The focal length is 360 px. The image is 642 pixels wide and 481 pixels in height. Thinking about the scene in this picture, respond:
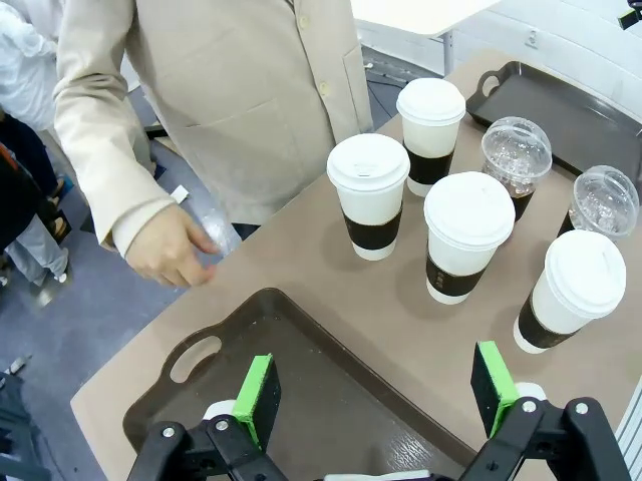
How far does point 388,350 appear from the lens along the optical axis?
0.43 m

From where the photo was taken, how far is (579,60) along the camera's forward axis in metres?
1.49

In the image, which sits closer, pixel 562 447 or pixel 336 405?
pixel 562 447

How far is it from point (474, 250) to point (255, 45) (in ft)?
1.24

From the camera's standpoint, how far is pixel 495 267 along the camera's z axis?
463 millimetres

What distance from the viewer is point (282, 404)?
1.336 feet

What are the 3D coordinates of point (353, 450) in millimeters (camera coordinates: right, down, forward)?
(37, 231, 365)

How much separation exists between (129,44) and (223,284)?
1.267 ft

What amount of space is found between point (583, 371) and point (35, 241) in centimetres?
220.1

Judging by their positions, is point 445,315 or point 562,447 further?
point 445,315

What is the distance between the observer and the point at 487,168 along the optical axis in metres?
0.39

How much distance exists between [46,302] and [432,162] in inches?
86.01

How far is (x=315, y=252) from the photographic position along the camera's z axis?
0.52m

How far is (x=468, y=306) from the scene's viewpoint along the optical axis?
1.445ft

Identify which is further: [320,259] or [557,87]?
[557,87]

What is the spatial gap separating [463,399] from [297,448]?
20.2cm

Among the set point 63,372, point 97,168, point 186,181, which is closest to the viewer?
point 97,168

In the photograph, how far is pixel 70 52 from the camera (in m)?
0.35

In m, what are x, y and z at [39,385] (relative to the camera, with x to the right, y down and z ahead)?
(-1.472, 0.731, 1.393)

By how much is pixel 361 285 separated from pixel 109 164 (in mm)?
351

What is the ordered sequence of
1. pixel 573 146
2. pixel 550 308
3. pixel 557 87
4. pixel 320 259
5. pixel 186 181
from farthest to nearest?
1. pixel 186 181
2. pixel 557 87
3. pixel 573 146
4. pixel 320 259
5. pixel 550 308

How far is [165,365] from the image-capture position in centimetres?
42.2

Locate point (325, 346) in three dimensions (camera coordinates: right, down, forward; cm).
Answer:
(0.6, 12.1, 42.9)
